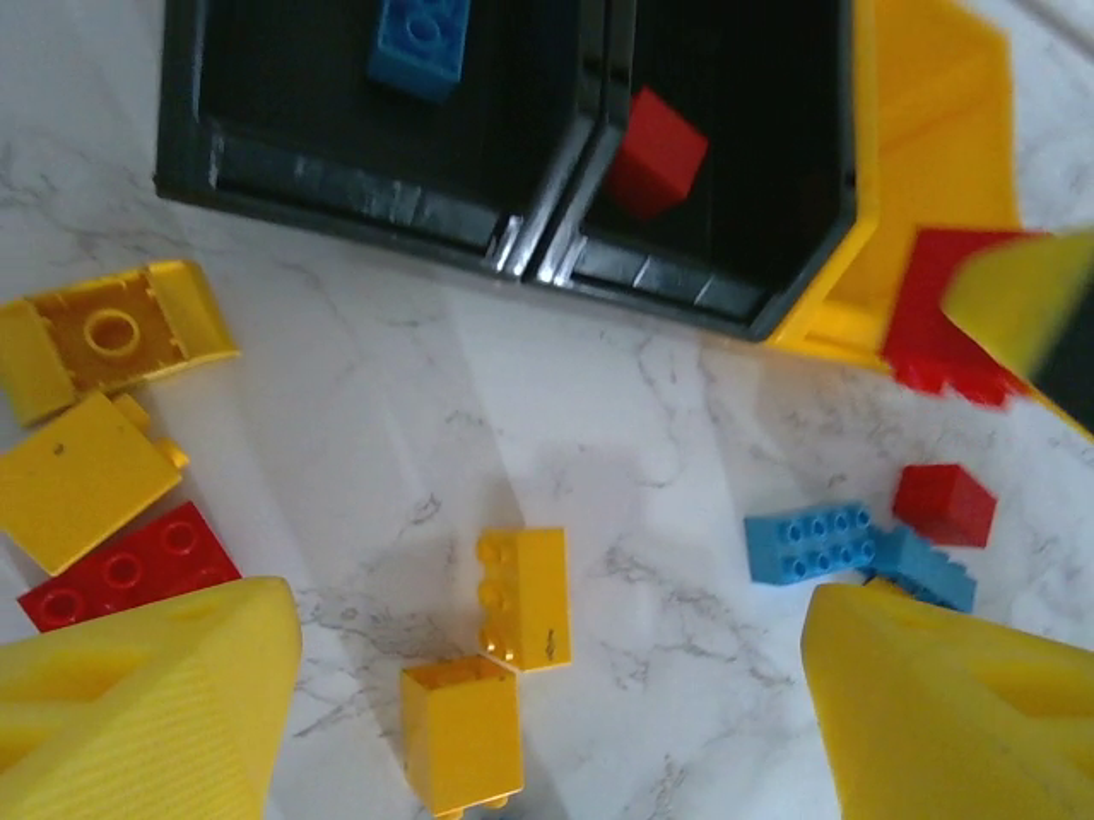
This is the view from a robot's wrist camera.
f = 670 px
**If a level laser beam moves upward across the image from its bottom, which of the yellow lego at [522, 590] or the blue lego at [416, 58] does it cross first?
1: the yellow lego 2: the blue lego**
1

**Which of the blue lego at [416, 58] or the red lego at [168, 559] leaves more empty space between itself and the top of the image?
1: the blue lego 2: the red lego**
2

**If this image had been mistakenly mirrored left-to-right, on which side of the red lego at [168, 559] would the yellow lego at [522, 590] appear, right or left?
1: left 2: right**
1

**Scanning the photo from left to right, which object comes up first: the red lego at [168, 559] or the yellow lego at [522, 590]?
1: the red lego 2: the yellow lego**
1

